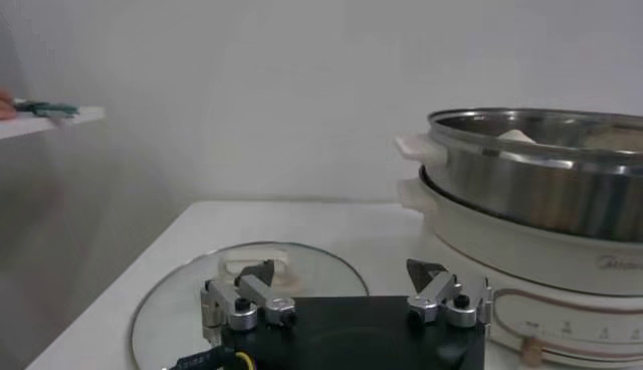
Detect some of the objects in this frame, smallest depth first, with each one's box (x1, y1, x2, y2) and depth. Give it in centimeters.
1. stainless steel steamer pot: [396, 109, 643, 242]; 26.2 cm
2. white electric cooker: [398, 178, 643, 368]; 29.2 cm
3. green object: [14, 101, 78, 118]; 49.8 cm

